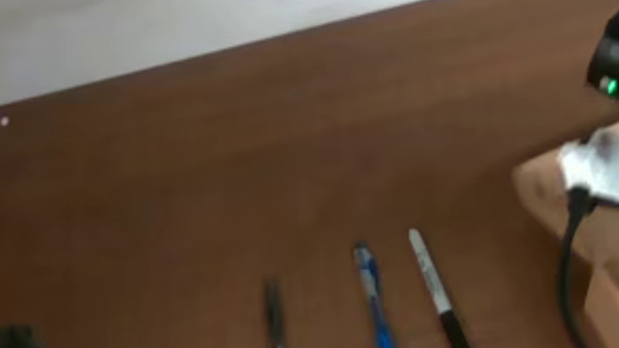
### Estimate the camera's range to pixel (547,177). Use centimeters. A rough figure will do.
Roughly 63 centimeters

### Report the point-to-point distance between pixel (15,255) and pixel (414,209). Use centimeters. A rough figure will do.
Roughly 42 centimeters

### As seen in the photo, which lies farther from the camera: pixel (98,198) or pixel (484,287)?
Pixel (98,198)

### distance from camera to pixel (492,253)? Use centimeters. A rough figure will do.
Roughly 63 centimeters

### For this image, determine the depth of pixel (408,79). Use centimeters. A rough figure will do.
Roughly 75 centimeters

